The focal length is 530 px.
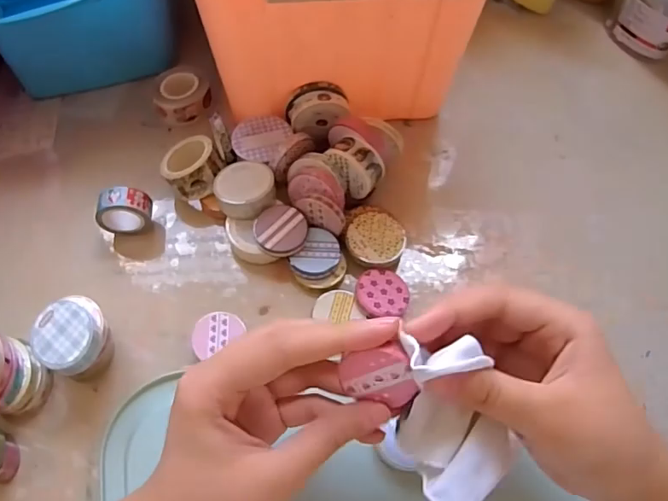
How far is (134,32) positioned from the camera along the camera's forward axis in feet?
1.229

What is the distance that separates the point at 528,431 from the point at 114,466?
0.237 meters

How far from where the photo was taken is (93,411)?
0.295 meters

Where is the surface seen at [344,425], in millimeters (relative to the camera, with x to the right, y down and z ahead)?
(5, 75, 218)

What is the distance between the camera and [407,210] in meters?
0.382

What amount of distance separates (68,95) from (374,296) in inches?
13.12

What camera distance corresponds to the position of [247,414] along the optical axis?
23.6cm

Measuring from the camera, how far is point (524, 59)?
47.1cm

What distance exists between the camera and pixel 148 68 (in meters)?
0.418

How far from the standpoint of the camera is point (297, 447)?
0.209m

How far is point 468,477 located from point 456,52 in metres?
0.282

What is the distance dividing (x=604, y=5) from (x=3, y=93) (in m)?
0.679

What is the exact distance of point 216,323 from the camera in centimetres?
32.3

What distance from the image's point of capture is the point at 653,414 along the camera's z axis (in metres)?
0.315

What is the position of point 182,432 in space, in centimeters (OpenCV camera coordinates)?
(-6.4, 7.7, 20.8)

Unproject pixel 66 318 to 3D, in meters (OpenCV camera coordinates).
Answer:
(-0.151, 0.037, 0.268)
